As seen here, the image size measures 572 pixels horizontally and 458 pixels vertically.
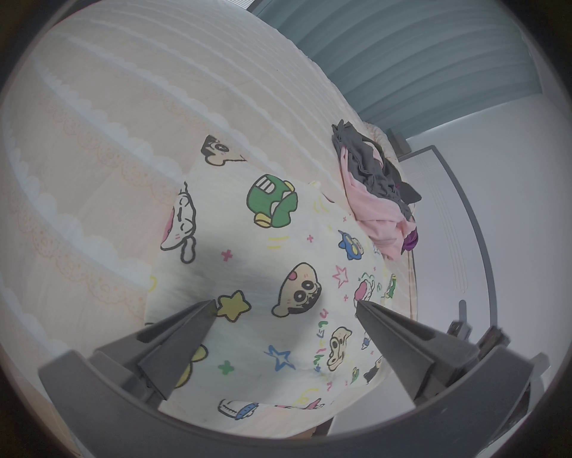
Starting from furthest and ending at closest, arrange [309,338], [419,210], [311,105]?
1. [419,210]
2. [311,105]
3. [309,338]

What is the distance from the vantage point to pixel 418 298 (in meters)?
0.60

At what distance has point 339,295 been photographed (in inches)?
5.49

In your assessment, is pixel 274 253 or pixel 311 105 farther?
pixel 311 105

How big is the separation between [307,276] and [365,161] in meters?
0.31

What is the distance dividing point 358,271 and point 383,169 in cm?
40.8

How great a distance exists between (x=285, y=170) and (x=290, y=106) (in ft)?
0.55

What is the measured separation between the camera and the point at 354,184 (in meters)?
0.28

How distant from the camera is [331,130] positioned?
35.0 cm

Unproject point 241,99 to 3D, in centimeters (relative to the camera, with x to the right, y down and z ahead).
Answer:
(-5.9, -17.3, 16.3)

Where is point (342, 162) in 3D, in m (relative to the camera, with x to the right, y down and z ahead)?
(0.120, -0.142, 0.301)

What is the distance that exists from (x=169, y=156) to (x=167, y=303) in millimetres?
108

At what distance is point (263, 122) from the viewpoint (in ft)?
0.59

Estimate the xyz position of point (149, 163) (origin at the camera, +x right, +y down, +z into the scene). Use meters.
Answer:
(-0.101, -0.048, 0.085)

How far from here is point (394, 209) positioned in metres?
0.27

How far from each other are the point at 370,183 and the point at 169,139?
0.34m

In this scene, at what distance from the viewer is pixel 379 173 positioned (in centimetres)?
30.0

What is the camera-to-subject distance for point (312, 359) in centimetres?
9.9

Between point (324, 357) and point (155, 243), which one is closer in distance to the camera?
point (155, 243)

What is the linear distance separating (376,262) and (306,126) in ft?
0.89

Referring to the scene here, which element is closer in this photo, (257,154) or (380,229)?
(257,154)

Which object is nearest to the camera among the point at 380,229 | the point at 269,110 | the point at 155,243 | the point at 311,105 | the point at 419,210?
the point at 155,243

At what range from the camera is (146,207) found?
81 mm
